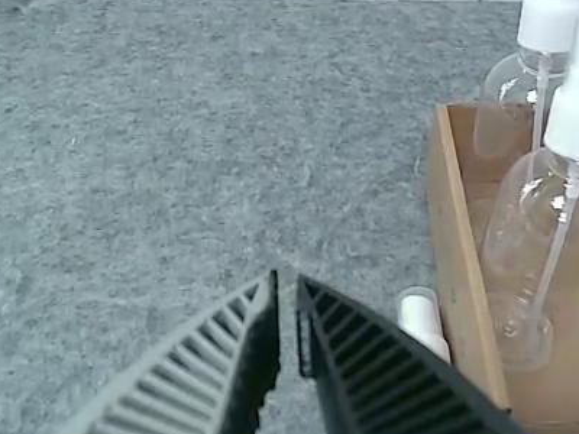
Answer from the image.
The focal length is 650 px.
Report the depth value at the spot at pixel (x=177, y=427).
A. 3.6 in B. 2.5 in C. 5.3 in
A
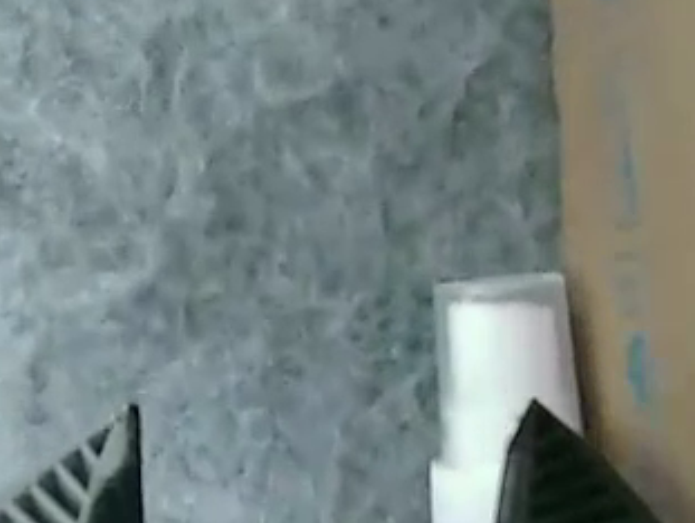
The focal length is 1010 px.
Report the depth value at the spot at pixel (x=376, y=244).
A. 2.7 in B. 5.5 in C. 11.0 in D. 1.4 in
B
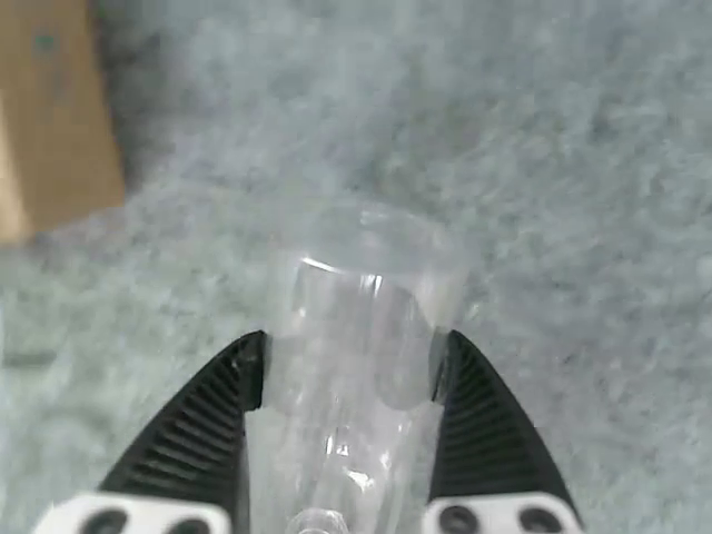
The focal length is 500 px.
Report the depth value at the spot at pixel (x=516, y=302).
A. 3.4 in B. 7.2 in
B
